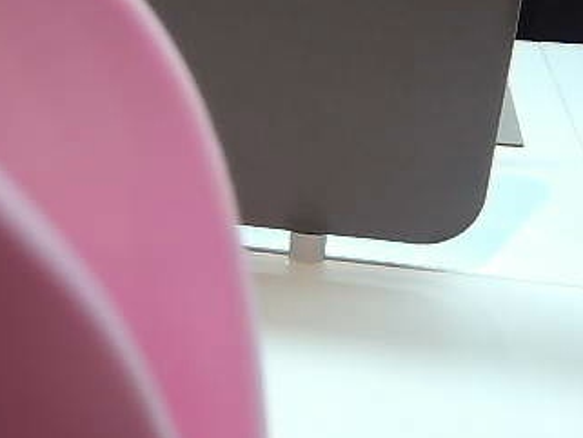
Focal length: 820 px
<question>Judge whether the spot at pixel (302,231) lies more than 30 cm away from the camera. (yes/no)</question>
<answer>yes</answer>
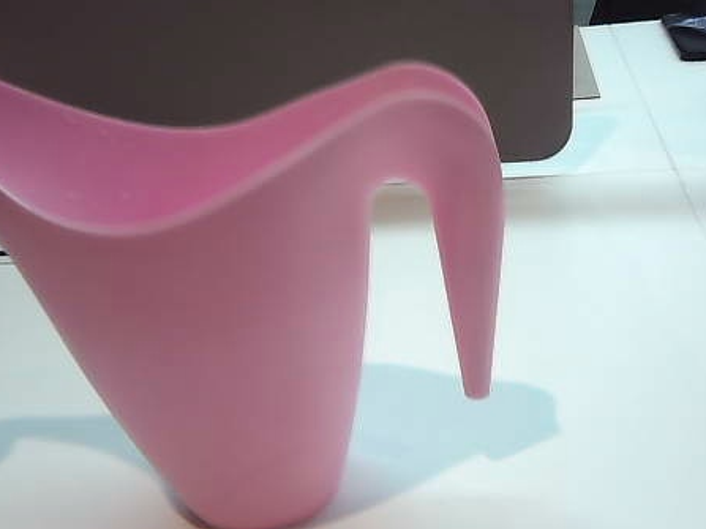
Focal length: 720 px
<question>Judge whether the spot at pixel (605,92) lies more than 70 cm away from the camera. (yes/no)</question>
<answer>yes</answer>
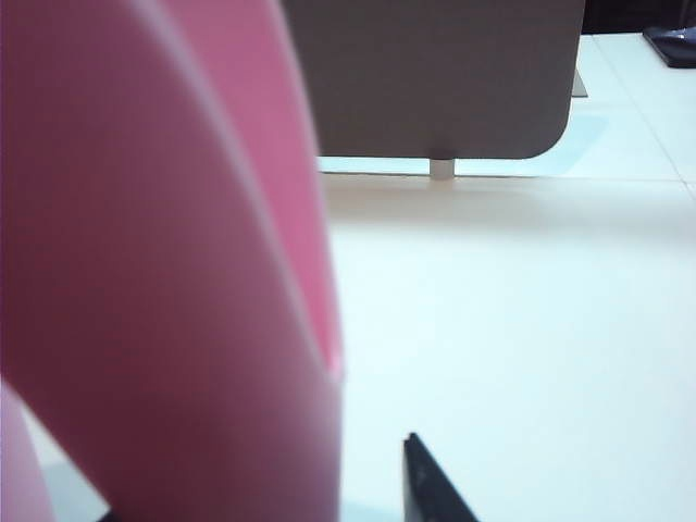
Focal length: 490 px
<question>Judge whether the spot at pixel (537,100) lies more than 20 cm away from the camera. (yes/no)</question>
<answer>yes</answer>
